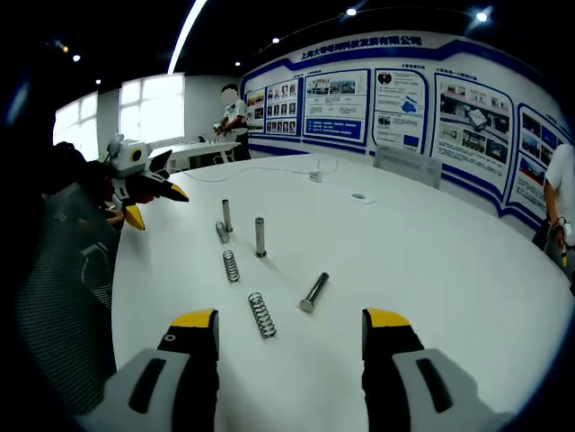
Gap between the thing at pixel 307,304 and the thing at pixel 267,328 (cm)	3.2
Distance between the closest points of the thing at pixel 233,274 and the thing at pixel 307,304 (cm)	8.5
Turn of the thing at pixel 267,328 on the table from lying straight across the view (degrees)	68
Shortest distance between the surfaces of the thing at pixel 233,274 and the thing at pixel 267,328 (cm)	3.1
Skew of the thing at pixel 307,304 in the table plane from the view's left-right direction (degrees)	56
